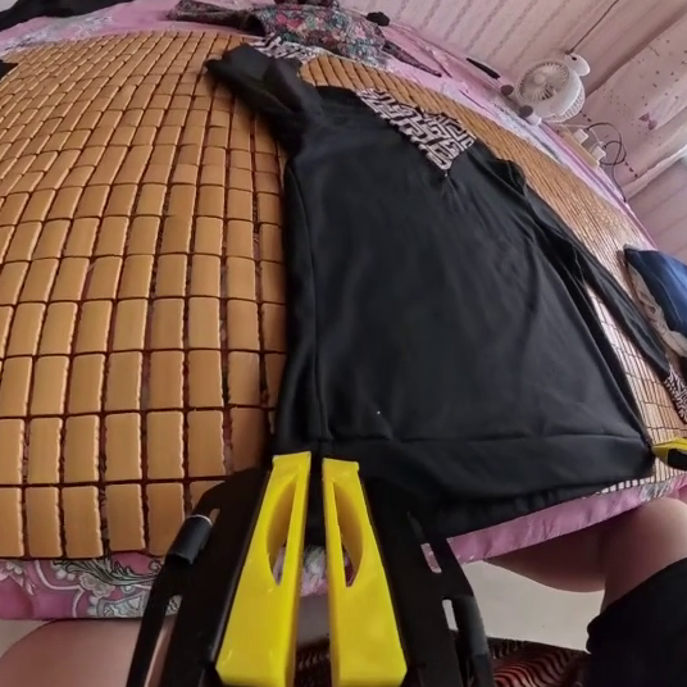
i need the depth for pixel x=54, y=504 133 mm.
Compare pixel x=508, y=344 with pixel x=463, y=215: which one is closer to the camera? Pixel x=508, y=344.
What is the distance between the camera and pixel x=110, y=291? 204 mm.
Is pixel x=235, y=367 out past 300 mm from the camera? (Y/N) N.
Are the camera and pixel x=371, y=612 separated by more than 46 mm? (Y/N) Y.
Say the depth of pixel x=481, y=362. 287 mm.
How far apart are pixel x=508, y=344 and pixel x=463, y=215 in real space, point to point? 170 mm.
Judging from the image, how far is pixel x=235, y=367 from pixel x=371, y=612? 167 mm.
